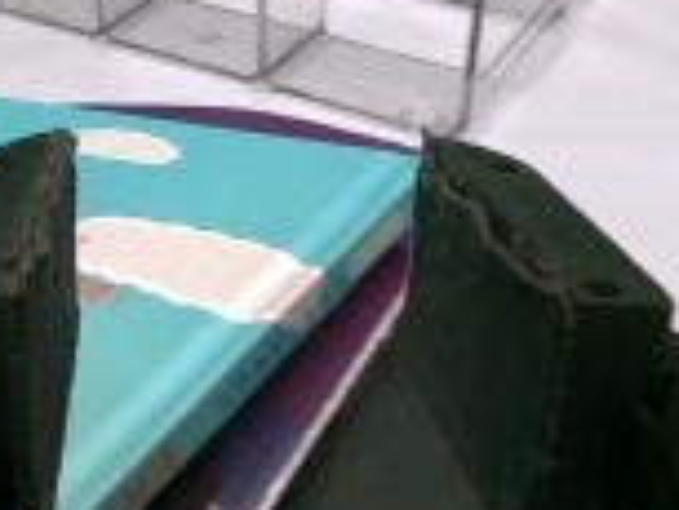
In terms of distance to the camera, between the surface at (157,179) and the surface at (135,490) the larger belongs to the surface at (157,179).
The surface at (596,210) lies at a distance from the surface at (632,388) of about 24.3 centimeters.
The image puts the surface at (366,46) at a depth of 38.8 centimeters.
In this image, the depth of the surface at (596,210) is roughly 31.5 centimeters.
